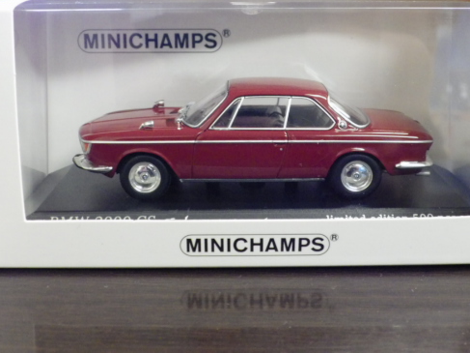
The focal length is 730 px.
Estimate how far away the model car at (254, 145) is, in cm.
22.0
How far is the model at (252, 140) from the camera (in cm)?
22.0
